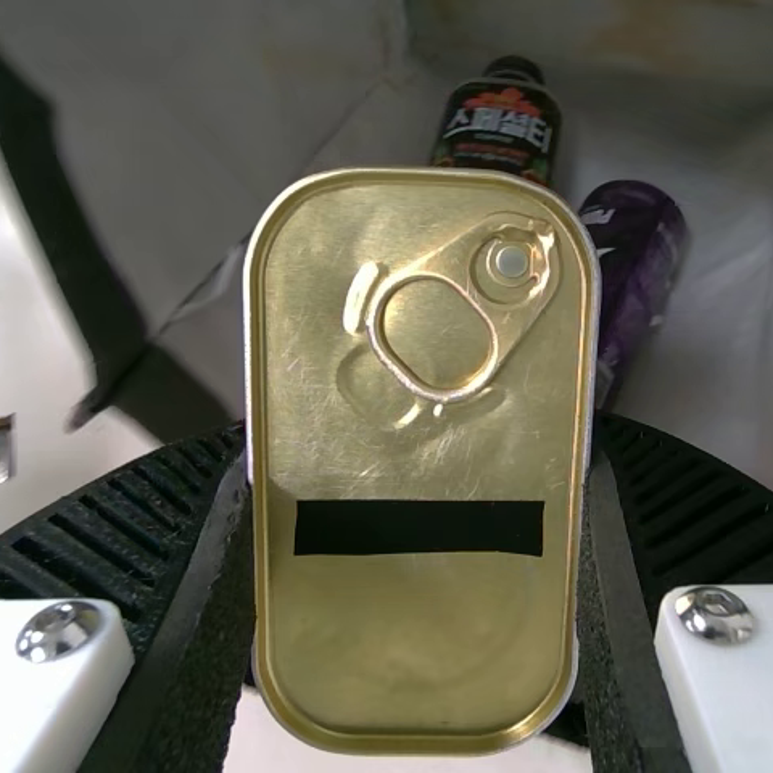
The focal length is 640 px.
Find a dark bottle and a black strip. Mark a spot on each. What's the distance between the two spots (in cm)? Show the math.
Dark bottle: at (501, 131), depth ≈ 31.3 cm
Black strip: at (422, 529), depth ≈ 10.0 cm
Difference across the image ≈ 15.1 cm
Depth difference = 31.3 − 10.0 = 21.3 cm
Straight-line distance = √(difference across the image² + depth difference²) = √(15.1² + 21.3²) = 26.1 cm
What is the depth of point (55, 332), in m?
0.346
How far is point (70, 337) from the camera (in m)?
0.346
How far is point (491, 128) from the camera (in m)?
0.314
